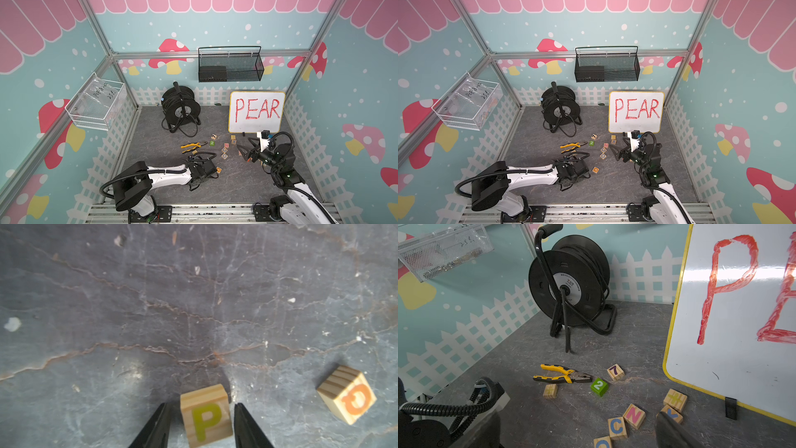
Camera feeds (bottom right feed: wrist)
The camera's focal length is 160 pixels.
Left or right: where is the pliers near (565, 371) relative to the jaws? left
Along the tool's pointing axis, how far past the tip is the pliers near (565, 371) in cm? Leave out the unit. 29.0
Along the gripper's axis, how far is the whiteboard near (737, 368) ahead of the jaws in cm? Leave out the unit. 14.0
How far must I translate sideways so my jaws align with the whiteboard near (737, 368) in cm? right: 24.6
